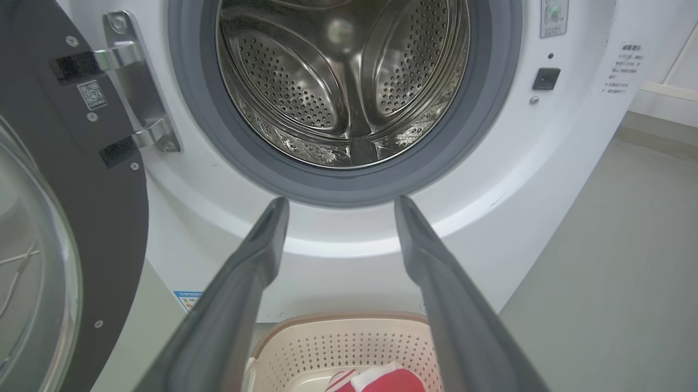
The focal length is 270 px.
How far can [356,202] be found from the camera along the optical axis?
0.370 metres

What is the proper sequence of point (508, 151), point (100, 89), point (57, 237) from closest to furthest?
point (57, 237)
point (100, 89)
point (508, 151)

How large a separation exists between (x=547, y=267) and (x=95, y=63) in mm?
890

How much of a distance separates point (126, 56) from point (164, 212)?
19.2 cm

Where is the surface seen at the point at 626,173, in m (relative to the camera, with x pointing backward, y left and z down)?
(-0.977, -1.075, -0.060)

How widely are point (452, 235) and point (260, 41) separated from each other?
566 millimetres

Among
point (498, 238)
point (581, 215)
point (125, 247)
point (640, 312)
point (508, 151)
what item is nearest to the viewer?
point (125, 247)

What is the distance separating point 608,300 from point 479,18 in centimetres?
69.7

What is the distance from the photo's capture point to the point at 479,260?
0.419 meters

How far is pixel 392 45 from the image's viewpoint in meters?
0.606

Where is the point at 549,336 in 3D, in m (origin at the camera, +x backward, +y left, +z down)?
(-0.521, -0.411, 0.296)

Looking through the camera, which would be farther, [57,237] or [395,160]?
[395,160]

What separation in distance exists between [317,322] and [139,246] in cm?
26.9

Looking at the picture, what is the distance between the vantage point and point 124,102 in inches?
10.52

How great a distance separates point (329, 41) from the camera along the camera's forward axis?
0.588m

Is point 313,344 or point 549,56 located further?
point 313,344

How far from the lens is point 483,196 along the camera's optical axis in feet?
1.169

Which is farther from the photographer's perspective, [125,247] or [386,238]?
[386,238]

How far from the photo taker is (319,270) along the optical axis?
428 millimetres

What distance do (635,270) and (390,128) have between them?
2.331 ft

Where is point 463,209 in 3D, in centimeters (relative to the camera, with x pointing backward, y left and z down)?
(-37.2, -16.3, 2.8)

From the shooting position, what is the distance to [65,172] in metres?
0.205

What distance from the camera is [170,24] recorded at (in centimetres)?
24.1
